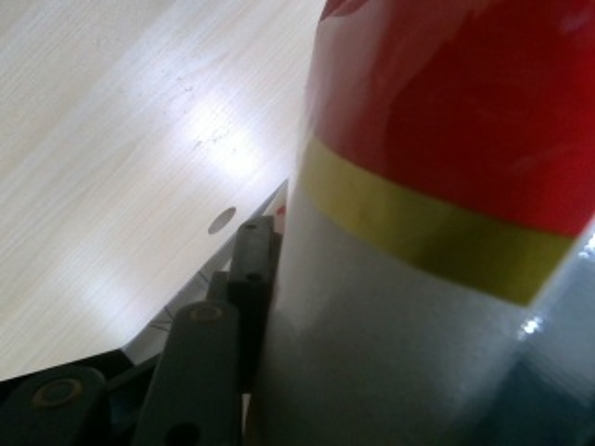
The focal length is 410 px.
How far back from the lens is the point at (116, 201) in centimetres? Tell me briefly. -> Approximately 33.0 cm.
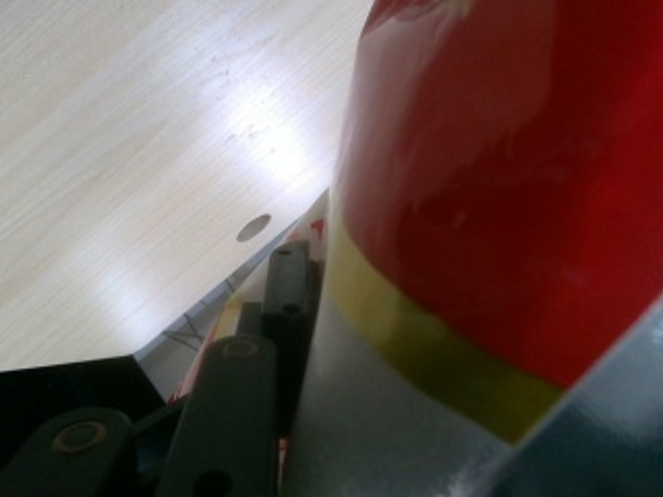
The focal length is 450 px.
How far back from the lens is the point at (260, 423) in centimetres? Tell me briefly. -> Approximately 6.0 cm.
